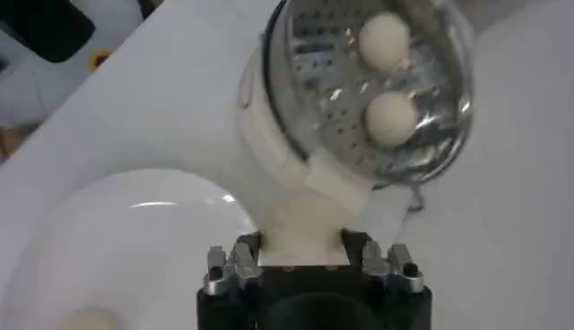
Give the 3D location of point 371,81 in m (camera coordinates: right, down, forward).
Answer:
(0.120, -0.128, 0.425)

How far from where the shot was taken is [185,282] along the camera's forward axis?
0.41m

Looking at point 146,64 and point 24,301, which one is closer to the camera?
point 24,301

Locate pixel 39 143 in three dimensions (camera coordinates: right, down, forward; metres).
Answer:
(-0.317, -0.032, 0.366)

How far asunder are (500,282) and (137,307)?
500 millimetres

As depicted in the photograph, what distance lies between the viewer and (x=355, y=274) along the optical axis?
12.8 cm

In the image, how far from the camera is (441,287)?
1.549ft

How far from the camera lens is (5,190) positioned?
1.139ft

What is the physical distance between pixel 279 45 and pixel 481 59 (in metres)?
0.68

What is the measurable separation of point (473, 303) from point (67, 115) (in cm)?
62.0

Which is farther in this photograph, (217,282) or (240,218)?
(240,218)

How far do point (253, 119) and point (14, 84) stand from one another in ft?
2.53

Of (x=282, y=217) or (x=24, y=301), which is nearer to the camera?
(x=282, y=217)

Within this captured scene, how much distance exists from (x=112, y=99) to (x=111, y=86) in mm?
18

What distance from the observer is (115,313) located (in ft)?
1.23

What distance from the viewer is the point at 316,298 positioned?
109 millimetres

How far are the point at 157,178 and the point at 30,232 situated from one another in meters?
0.16

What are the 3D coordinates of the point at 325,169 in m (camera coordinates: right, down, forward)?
(0.039, 0.000, 0.316)

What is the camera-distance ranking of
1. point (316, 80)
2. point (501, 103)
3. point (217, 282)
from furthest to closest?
point (501, 103) > point (316, 80) > point (217, 282)

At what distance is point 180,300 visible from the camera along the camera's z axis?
40.7 centimetres

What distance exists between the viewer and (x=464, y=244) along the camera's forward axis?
0.49 metres

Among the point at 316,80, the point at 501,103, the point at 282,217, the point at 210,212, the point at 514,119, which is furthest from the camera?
the point at 501,103

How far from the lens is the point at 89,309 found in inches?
14.30
